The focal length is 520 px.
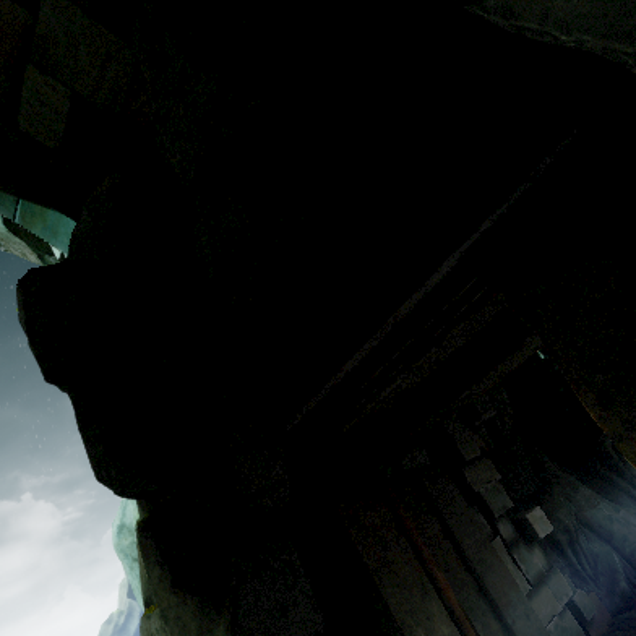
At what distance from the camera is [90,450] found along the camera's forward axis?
439 cm

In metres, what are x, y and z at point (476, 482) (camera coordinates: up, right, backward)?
(-1.99, 1.88, -5.96)

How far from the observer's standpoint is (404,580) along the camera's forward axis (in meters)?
3.93

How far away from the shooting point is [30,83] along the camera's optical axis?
5.50m

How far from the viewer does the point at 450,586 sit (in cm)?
427

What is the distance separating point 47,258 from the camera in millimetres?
8981

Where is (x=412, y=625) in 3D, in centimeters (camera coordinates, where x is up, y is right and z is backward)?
(-236, 72, -369)

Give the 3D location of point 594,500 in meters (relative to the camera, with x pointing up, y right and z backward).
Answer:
(-3.25, 4.85, -8.76)

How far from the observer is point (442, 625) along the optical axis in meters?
3.83

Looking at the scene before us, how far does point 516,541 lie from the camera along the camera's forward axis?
18.7ft

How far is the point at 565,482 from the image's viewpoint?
890cm

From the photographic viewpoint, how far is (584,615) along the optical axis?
605 centimetres
